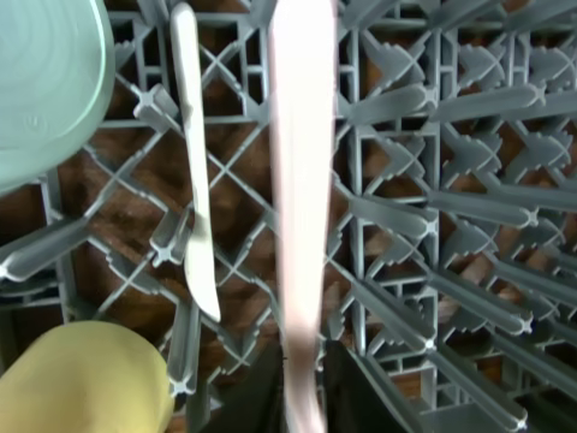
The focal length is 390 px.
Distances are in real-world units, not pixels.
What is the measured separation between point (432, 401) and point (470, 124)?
18.9 centimetres

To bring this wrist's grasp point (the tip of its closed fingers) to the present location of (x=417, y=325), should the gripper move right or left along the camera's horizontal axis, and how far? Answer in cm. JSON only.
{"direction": "right", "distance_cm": 5.9}

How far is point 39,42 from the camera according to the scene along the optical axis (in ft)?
0.422

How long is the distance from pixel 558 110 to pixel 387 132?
0.304ft

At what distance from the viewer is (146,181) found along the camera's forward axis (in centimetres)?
21.6

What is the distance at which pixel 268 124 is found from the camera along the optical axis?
21.7 cm

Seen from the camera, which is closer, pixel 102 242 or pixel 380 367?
pixel 102 242

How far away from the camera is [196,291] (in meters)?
0.208

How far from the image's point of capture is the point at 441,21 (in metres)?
0.220

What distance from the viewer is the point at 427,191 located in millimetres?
241

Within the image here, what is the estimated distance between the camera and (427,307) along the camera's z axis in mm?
256

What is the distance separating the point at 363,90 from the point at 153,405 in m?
0.197

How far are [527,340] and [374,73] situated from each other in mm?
218

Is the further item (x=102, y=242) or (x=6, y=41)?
(x=102, y=242)

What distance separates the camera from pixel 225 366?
23.4 centimetres

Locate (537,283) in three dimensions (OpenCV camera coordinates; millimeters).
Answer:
(157, 42, 238)

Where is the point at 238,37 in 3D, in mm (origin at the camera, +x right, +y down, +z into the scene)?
(-26, -95, 207)

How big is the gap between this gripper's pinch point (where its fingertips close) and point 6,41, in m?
0.127

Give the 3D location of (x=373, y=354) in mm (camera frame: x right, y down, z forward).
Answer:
(55, 89, 250)

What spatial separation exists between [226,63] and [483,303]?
0.617 ft

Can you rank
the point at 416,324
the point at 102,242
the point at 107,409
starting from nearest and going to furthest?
the point at 107,409
the point at 416,324
the point at 102,242

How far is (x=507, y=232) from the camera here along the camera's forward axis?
0.264m

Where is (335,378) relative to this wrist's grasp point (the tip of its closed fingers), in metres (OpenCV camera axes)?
(0.005, -0.005, -0.023)

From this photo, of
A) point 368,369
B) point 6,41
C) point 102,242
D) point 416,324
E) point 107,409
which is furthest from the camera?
point 368,369

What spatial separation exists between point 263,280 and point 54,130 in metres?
0.135

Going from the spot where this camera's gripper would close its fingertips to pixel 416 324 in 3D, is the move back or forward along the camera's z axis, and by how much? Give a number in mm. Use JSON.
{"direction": "forward", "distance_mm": 92}
